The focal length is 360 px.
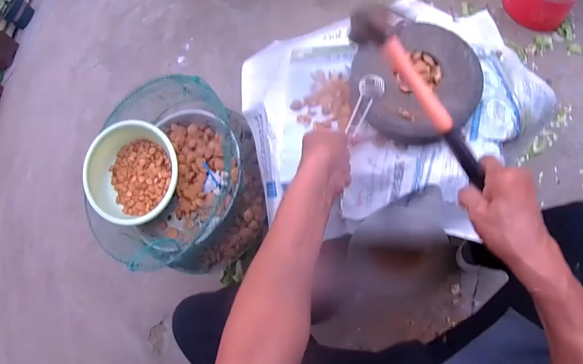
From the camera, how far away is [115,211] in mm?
772

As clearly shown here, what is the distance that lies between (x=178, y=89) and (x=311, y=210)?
504 millimetres

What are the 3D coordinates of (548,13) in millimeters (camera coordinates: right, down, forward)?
(841, -580, 867)

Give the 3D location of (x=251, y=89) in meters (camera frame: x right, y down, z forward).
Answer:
(-0.082, -0.177, 0.675)

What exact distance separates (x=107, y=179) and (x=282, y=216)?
595 millimetres

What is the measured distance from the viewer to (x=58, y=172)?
1497 millimetres

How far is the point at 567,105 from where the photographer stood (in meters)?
0.898

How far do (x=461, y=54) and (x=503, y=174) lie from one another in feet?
0.927

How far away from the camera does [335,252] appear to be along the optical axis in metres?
0.845

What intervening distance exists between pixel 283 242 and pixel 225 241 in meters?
0.412

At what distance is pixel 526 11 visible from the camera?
2.990 feet

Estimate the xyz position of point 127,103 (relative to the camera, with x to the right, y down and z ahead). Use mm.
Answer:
(-398, -177, 771)

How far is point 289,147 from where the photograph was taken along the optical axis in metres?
0.605

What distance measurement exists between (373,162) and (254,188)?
31.0 centimetres

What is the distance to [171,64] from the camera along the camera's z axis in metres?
1.436

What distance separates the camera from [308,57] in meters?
0.640

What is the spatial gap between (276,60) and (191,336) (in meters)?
0.540

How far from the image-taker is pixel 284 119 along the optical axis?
0.619 metres
